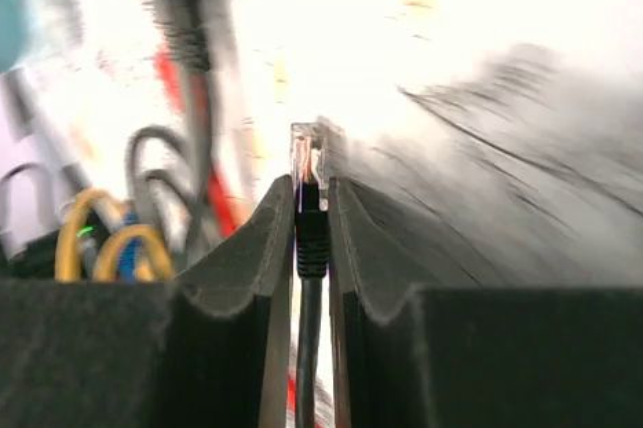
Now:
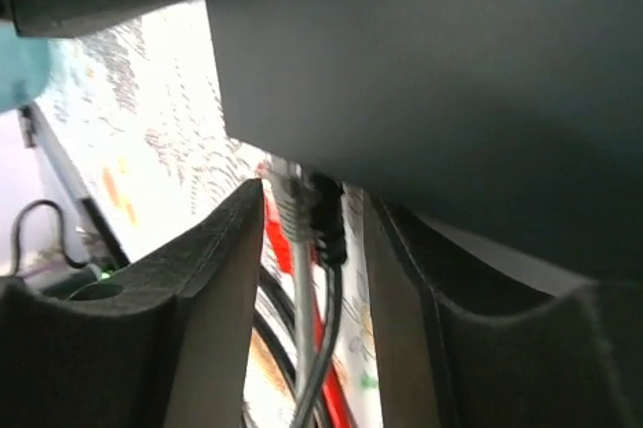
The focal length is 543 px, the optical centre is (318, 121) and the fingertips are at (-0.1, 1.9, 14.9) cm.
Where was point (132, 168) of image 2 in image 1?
[91, 103]
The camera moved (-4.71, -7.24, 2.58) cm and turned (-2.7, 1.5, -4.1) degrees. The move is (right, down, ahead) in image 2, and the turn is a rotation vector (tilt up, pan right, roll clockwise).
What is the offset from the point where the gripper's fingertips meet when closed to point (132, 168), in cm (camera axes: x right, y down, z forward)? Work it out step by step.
Match in image 1: (91, 103)
Lens distortion: small
With the camera's turn undone = (91, 103) rotated by (2.7, -1.5, 4.1) degrees = (76, 60)
Shift in y = 60 - 168 = -108 px
Pixels from centre = 60 - 121 = -61 px
Depth = (focal length * move down - pixels from centre * move ahead) / shift = (543 * (-7.24) - (-61) * 2.58) / (-108) = (-3931.32 - (-157.38)) / (-108) = -3773.94 / (-108) = 34.9 cm
Right of the camera = (x - centre x) * depth / focal length = (132 - 318) * 34.9 / 543 = -12.0 cm
Down from the camera = (y - centre y) * depth / focal length = (168 - 121) * 34.9 / 543 = 3.0 cm
From the fingertips = (right, down, depth) - fingertips = (-12.0, 3.0, 34.9) - (-0.1, 1.9, 14.9) = (-11.9, 1.1, 20.0) cm
Between the fingers? no
